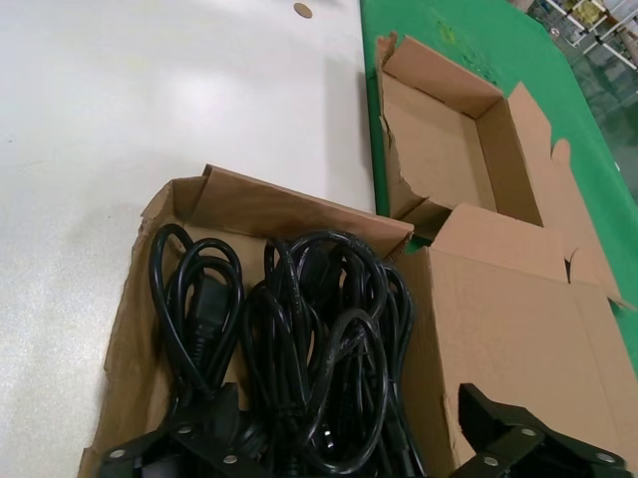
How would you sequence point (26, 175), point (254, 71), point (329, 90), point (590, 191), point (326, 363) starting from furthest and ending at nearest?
point (590, 191) → point (329, 90) → point (254, 71) → point (26, 175) → point (326, 363)

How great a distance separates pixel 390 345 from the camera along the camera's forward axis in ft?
0.869

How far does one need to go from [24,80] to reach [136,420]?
0.258 metres

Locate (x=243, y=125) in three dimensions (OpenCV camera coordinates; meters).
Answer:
(-0.072, -0.108, 0.364)

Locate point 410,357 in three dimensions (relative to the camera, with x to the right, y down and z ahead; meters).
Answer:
(0.070, 0.092, 0.309)

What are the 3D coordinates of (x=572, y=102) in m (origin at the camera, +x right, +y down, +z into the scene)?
(0.525, -0.291, 0.807)

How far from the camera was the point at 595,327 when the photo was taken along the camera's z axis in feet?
1.232

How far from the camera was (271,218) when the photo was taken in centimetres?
29.3

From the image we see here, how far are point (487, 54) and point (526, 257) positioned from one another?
506 millimetres

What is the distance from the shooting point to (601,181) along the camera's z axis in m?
0.697

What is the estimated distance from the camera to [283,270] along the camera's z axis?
25.2 centimetres

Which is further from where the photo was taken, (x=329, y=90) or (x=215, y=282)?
(x=329, y=90)

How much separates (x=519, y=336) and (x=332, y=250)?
7.31 inches

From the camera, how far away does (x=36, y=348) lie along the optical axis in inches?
8.69

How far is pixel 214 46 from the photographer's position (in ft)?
1.287

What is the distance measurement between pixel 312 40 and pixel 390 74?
10.8 centimetres

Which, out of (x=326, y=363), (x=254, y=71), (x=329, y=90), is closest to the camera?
(x=326, y=363)

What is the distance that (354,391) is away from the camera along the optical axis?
0.234 m

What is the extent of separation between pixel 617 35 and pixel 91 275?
222.79 inches

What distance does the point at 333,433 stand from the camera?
0.762 ft

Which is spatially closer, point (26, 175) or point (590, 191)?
point (26, 175)

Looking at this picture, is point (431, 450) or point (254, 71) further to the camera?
point (254, 71)

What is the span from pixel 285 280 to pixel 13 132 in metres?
0.215
